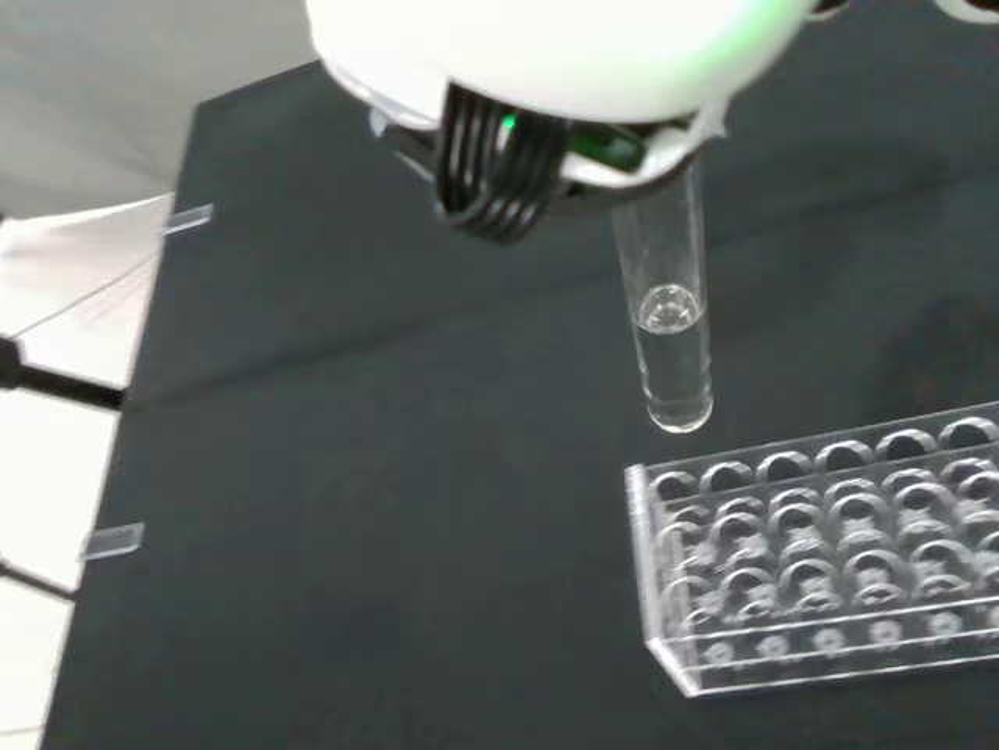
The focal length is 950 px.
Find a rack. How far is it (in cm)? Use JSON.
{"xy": [828, 557], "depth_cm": 44.4}
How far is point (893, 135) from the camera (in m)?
0.572
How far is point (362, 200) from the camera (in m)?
0.726
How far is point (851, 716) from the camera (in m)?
0.412
